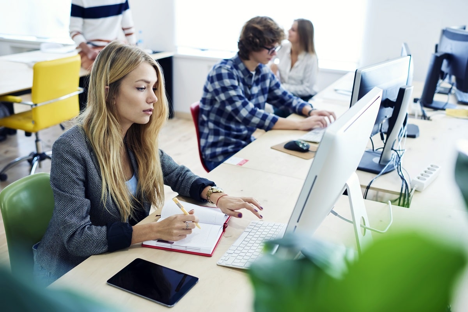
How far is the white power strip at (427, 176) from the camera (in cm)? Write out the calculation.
Edge pixels: (412, 188), (438, 166)
Physical size ≈ 14.1 cm
Apparent size = √((438 - 412)² + (188 - 166)²) = 34 px
Focal length ≈ 430 px
Depth = focal length × physical size / apparent size = 430 × 14.1 / 34 = 178.3 cm
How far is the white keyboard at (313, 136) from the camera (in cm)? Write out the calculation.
Edge pixels: (298, 139), (326, 128)
Physical size ≈ 16.1 cm
Apparent size = √((326 - 298)² + (139 - 128)²) = 30 px
Depth = focal length × physical size / apparent size = 430 × 16.1 / 30 = 230.8 cm
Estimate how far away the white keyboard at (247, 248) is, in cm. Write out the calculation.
Edge pixels: (217, 264), (285, 225)
Physical size ≈ 23.4 cm
Apparent size = √((285 - 217)² + (264 - 225)²) = 78 px
Depth = focal length × physical size / apparent size = 430 × 23.4 / 78 = 129.0 cm
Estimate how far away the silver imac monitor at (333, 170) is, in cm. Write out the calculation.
Edge pixels: (378, 88), (285, 232)
Physical size ≈ 34.0 cm
Apparent size = √((378 - 285)² + (232 - 88)²) = 171 px
Depth = focal length × physical size / apparent size = 430 × 34.0 / 171 = 85.5 cm
